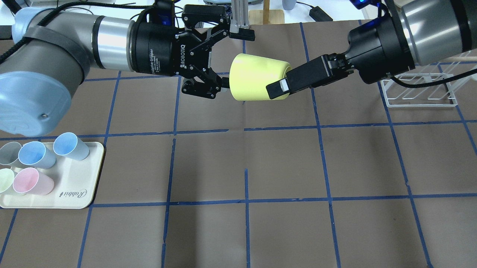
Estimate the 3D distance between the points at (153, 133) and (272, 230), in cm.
50.5
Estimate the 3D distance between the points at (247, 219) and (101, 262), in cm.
43.3
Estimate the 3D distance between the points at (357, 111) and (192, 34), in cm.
70.4
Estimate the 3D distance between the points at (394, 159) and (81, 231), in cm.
97.7
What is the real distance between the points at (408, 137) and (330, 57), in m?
0.68
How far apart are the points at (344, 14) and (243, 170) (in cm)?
86.9
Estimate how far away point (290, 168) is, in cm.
82.1
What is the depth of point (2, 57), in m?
0.30
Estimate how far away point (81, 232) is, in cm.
77.2
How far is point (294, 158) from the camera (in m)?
0.83
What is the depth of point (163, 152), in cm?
86.8
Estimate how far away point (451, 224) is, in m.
0.73
